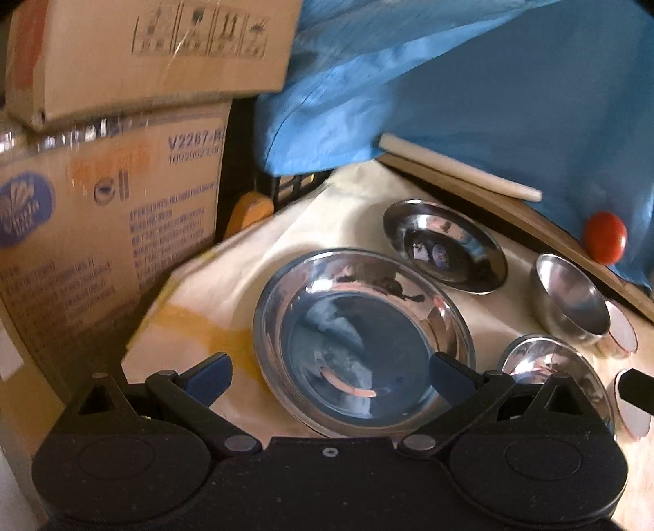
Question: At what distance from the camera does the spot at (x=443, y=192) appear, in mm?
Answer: 376

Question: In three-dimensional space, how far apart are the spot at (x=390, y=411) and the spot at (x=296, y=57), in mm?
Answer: 264

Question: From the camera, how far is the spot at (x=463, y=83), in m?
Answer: 0.294

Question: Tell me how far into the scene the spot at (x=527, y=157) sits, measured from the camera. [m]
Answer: 0.333

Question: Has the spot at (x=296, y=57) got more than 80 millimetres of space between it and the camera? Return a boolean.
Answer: True

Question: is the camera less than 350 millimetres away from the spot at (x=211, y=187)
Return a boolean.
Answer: True

